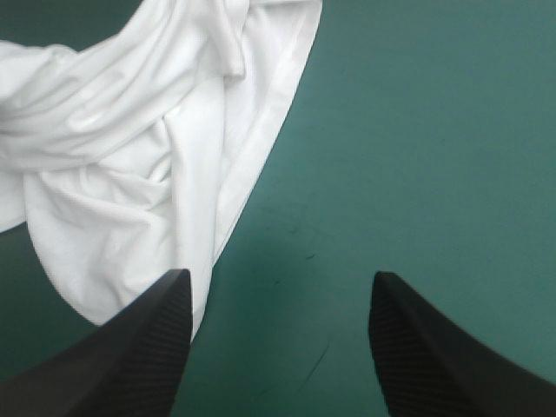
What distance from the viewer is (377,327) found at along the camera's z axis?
11.4 cm

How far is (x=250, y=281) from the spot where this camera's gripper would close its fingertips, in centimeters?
20.1

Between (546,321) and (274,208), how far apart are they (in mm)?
222

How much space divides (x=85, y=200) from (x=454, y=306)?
0.285m

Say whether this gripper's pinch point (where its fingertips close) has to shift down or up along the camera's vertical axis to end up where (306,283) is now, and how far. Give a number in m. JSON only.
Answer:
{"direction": "down", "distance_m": 0.039}

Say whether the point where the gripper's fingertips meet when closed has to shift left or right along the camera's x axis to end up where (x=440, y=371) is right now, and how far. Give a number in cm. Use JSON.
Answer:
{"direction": "right", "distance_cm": 2.7}

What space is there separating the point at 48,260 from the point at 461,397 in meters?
0.312

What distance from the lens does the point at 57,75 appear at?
0.327 metres

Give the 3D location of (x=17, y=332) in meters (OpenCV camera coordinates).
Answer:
(-0.183, 0.101, 0.305)

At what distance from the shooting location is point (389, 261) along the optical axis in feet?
1.071

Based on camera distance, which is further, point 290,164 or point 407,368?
point 290,164

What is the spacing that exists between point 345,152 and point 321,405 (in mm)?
187

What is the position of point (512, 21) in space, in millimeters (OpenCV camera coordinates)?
(196, -140, 361)

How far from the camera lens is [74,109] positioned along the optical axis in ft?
1.062

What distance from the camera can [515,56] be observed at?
357mm

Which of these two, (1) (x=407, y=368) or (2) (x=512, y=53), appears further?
(2) (x=512, y=53)

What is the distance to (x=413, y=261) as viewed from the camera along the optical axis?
1.075 feet

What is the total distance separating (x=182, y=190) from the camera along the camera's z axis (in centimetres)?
30.5

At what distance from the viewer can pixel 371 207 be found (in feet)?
1.088

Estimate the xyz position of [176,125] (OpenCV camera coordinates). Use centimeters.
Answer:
(-7.5, -4.7, 32.1)

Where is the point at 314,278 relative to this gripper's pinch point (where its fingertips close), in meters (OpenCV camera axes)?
(0.026, 0.035, 0.199)

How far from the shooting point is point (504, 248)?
0.332 meters

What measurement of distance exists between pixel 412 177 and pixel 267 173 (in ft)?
0.373

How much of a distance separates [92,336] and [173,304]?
0.021 metres
